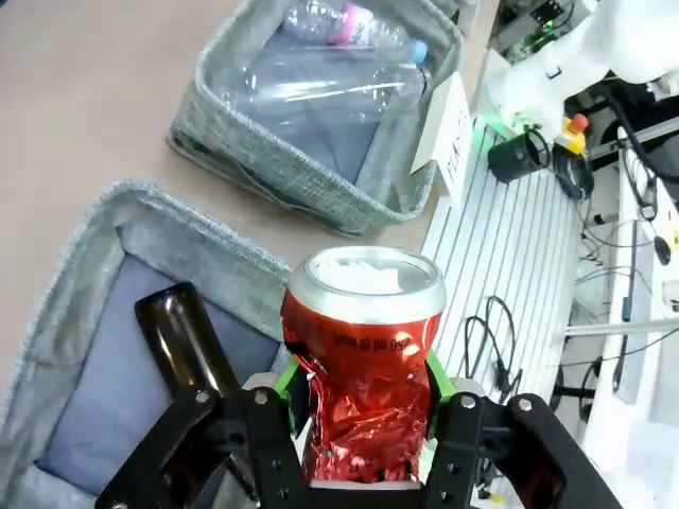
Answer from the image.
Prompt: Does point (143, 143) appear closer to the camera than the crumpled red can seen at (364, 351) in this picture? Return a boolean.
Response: false

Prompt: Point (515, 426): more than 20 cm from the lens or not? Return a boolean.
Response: false

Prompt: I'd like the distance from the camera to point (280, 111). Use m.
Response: 0.368 m

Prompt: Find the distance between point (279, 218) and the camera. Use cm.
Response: 36.5 cm

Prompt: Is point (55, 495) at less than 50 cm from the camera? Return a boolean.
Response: true

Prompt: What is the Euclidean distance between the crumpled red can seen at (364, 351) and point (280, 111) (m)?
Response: 0.321 m

